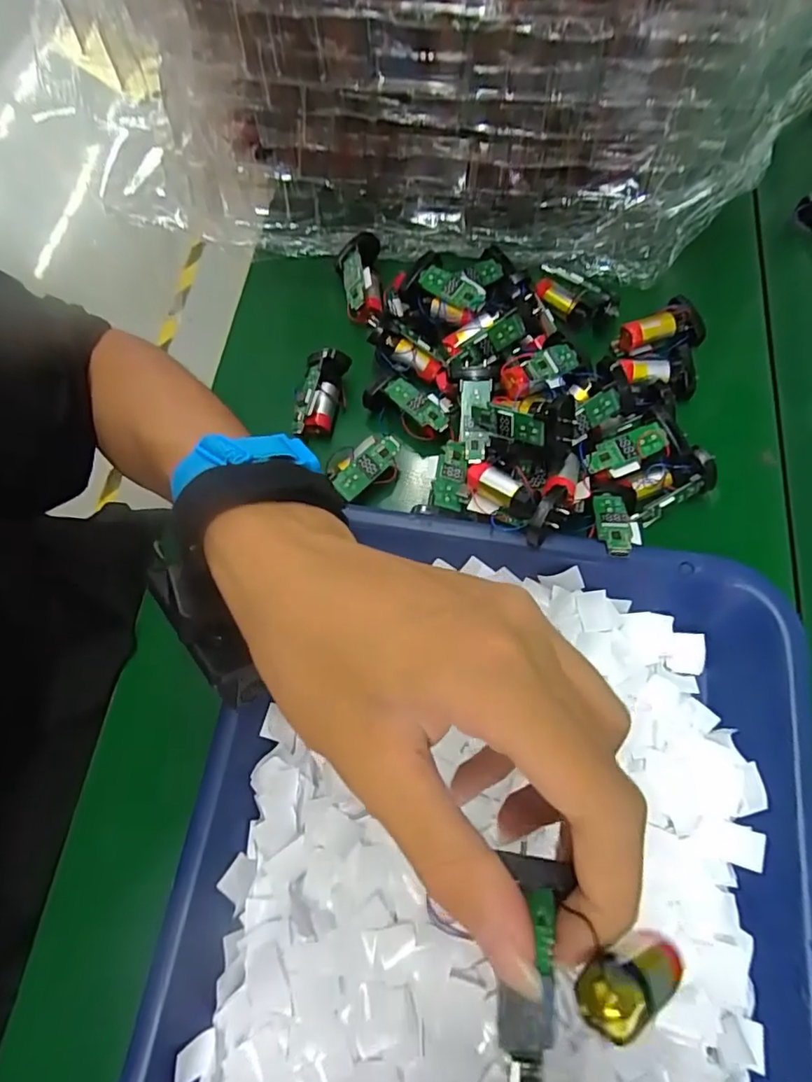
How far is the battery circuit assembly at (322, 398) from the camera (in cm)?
32.3
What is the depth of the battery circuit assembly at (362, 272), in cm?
35.0
